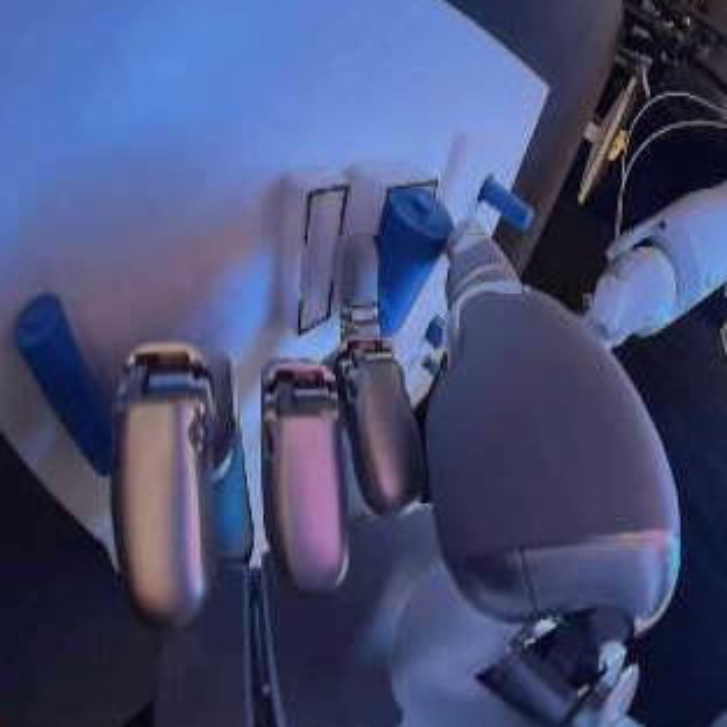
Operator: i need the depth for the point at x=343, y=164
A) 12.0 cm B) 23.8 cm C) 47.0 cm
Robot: A)
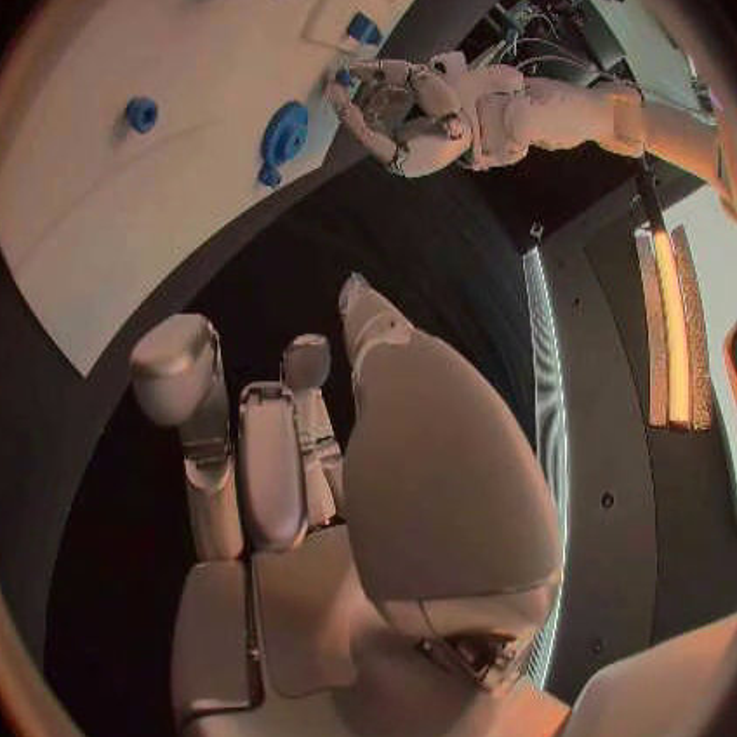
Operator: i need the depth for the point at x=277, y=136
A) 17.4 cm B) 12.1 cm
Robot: A)
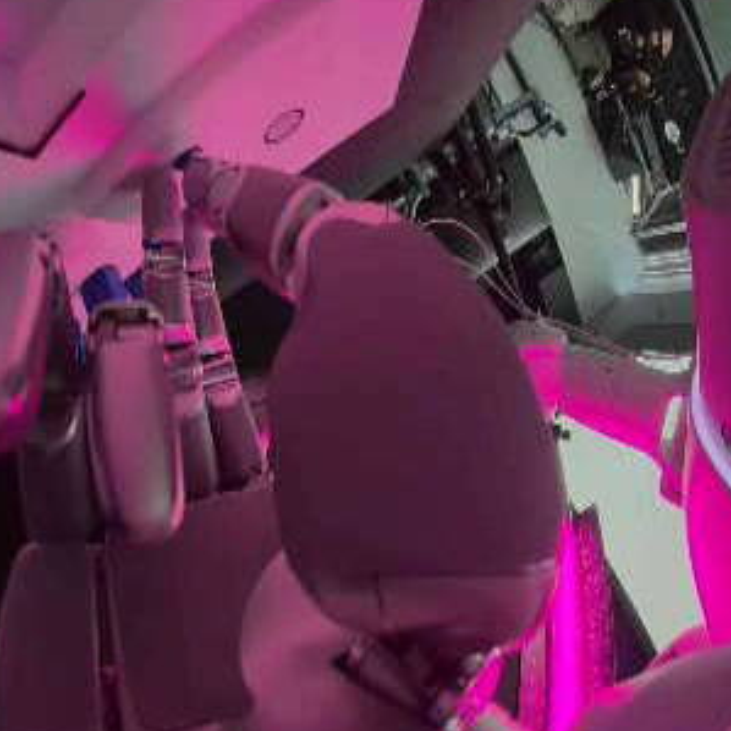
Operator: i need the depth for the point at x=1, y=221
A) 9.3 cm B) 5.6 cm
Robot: B)
